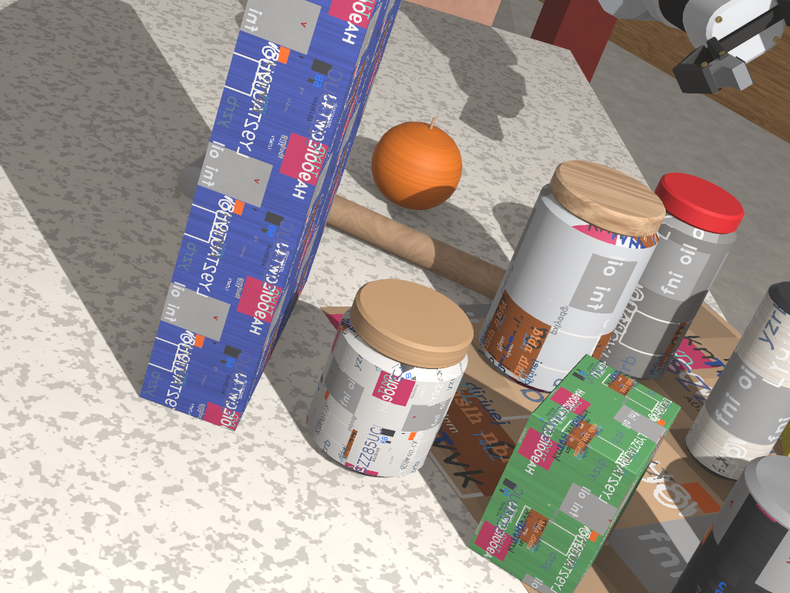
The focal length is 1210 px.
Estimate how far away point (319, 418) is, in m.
0.70
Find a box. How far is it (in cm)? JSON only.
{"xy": [572, 476], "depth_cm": 62.9}
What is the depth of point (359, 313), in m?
0.67
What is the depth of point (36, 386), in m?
0.67
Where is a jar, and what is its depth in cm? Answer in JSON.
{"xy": [674, 275], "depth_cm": 84.8}
